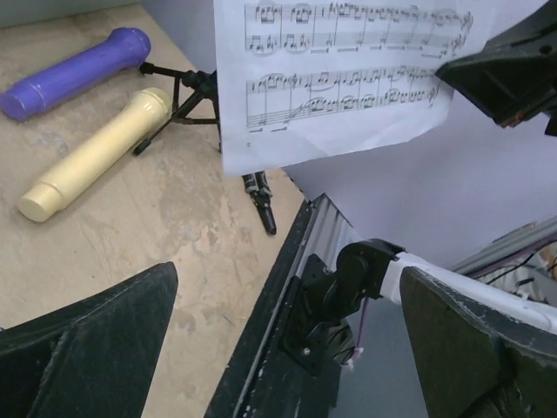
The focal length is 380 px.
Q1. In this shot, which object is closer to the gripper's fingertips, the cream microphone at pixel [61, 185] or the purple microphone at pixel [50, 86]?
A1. cream microphone

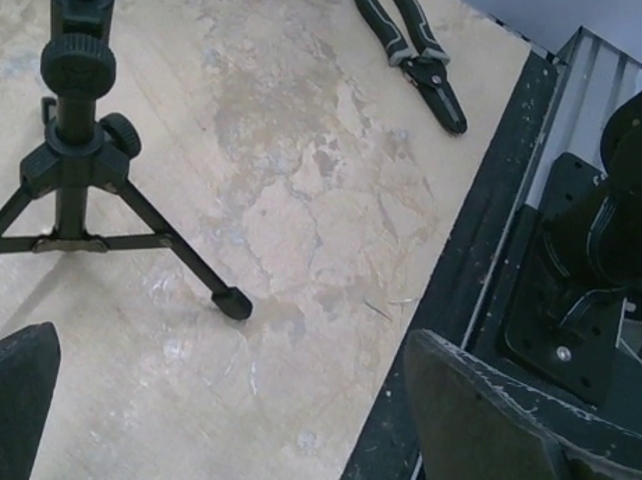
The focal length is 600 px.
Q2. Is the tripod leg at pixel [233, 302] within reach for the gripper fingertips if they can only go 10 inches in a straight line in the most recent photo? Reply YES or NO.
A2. YES

